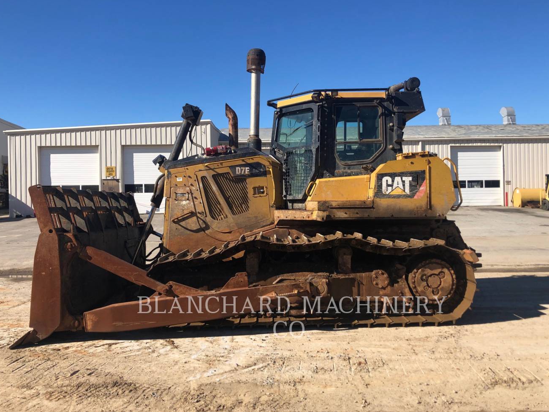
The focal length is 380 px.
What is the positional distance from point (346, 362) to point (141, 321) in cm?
224

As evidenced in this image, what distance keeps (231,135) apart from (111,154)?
18.2 m

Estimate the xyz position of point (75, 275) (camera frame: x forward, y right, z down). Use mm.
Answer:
(4258, -2223, 778)

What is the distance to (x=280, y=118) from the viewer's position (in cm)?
535

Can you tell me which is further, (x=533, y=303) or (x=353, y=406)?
(x=533, y=303)

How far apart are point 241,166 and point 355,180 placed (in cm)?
148

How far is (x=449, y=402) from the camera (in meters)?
2.94

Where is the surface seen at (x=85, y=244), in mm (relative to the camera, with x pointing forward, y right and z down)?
(4415, -2191, 440)

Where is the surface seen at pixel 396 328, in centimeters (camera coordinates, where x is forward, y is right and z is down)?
(451, 147, 146)

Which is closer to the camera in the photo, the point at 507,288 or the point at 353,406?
the point at 353,406

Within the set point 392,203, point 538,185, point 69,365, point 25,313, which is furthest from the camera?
point 538,185

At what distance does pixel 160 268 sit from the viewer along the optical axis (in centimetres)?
447

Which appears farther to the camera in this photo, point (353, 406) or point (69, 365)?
point (69, 365)

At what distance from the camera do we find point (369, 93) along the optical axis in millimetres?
4916

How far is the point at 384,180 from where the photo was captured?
4.51m

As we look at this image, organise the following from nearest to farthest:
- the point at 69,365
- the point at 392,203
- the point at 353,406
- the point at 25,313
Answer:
1. the point at 353,406
2. the point at 69,365
3. the point at 392,203
4. the point at 25,313

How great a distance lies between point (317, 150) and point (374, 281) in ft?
5.81

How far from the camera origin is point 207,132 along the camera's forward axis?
2056 centimetres

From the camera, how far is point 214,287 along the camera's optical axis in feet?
15.2

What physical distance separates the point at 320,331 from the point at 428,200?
204 cm

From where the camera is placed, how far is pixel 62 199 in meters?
4.54

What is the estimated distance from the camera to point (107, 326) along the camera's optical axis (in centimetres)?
416

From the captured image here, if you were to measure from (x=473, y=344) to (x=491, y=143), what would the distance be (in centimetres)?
2337
